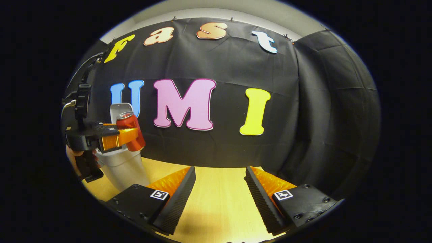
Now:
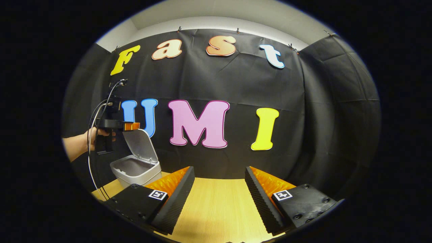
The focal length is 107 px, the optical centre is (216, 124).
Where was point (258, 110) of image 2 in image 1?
[247, 90]
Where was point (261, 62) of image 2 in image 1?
[252, 46]
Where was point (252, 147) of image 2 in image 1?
[241, 131]
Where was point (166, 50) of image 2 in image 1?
[158, 36]
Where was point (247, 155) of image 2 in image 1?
[236, 140]
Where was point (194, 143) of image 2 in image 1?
[178, 124]
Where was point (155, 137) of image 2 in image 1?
[139, 119]
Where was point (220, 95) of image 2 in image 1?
[207, 74]
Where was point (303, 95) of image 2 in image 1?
[298, 80]
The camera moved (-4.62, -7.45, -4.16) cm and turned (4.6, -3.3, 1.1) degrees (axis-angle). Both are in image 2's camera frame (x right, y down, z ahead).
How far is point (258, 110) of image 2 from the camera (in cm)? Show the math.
Same point in image 1: (247, 90)
Lens distortion: too large to triangulate
Estimated depth ~ 58.8 cm
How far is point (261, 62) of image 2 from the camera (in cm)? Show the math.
Same point in image 1: (252, 46)
Lens distortion: too large to triangulate
Estimated depth ~ 57.5 cm
